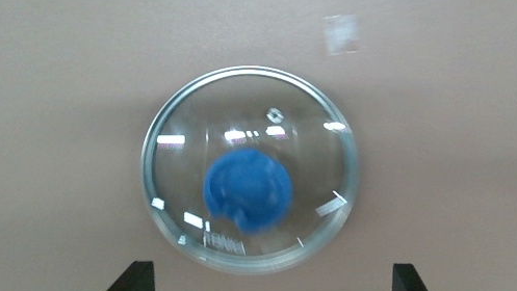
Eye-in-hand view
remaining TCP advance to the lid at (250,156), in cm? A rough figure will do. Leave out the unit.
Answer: 12
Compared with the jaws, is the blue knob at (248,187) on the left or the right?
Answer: left
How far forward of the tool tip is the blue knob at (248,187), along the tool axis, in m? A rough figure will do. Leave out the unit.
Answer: 0.11
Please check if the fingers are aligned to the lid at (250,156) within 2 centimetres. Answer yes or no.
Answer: No.
